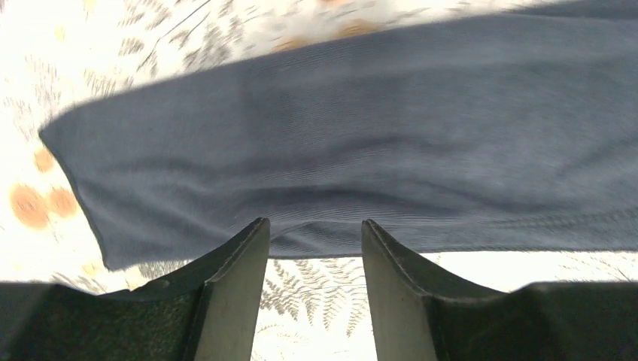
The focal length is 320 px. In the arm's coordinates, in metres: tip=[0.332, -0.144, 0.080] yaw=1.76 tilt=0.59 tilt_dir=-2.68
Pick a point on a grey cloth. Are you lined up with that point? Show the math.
Grey cloth: at (448, 129)
Spot straight below the gripper: (338, 178)
Error right in the image ≈ 0.069 m
Error up in the image ≈ 0.036 m
Image right, in the arm's axes = (cos(yaw), sin(yaw)) = (cos(1.76), sin(1.76)) = (-0.188, 0.982)
Image up, in the arm's axes = (-sin(yaw), cos(yaw)) = (-0.982, -0.188)
Move = error right × image right + error up × image up = 0.069 × (-0.188, 0.982) + 0.036 × (-0.982, -0.188) = (-0.048, 0.061) m
Goal = tip + move = (0.332, -0.144) + (-0.048, 0.061) = (0.284, -0.083) m
Length of the move = √((-0.048)² + 0.061²) = 0.078 m
Lined up (within 0.02 m)? 0.078 ≥ 0.02, so no
